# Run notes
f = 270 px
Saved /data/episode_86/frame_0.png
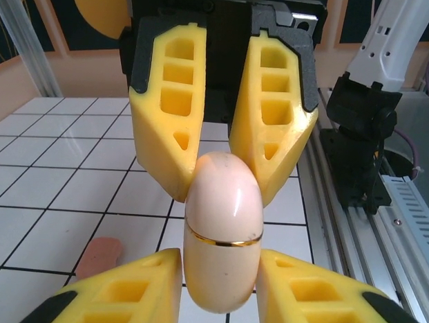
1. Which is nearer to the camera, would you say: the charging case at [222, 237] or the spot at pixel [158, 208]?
charging case at [222, 237]
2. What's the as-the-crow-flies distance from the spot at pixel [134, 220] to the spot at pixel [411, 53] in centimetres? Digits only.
43.1
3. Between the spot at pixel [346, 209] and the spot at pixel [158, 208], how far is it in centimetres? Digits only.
28.0
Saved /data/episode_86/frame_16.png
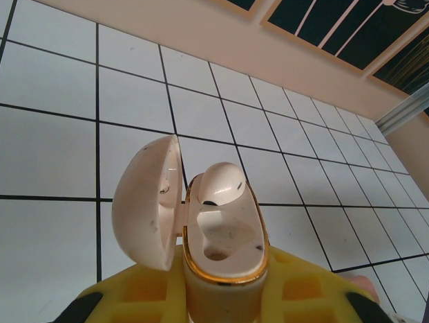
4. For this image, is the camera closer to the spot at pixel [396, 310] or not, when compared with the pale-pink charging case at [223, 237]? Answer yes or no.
no
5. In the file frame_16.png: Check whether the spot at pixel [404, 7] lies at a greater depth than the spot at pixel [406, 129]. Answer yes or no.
no
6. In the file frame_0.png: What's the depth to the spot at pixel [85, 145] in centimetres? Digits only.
56.7
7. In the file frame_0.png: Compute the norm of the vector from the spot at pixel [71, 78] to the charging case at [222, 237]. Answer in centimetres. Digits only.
87.4
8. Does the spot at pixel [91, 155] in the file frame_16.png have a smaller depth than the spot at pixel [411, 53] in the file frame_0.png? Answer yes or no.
yes
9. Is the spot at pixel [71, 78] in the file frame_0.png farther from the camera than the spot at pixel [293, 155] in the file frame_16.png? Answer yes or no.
yes
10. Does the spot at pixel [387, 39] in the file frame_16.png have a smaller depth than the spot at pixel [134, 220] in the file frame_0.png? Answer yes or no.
no
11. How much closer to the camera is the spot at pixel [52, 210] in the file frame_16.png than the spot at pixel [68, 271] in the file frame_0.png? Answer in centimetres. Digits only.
10.8
